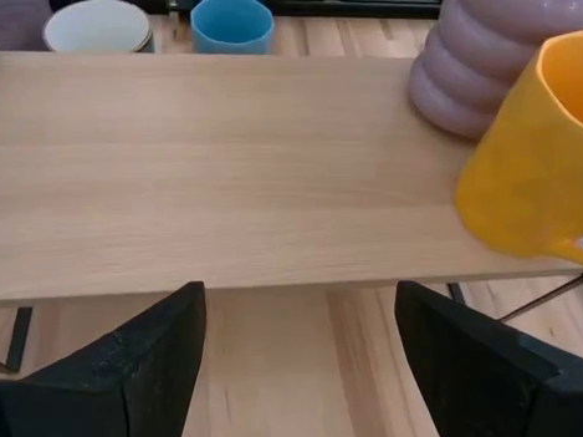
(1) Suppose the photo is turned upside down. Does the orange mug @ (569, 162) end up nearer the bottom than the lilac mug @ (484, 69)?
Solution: No.
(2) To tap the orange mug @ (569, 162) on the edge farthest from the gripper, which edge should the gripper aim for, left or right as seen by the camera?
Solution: Right.
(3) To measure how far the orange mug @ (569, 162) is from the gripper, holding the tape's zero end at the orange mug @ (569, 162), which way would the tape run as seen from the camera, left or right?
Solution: Left.
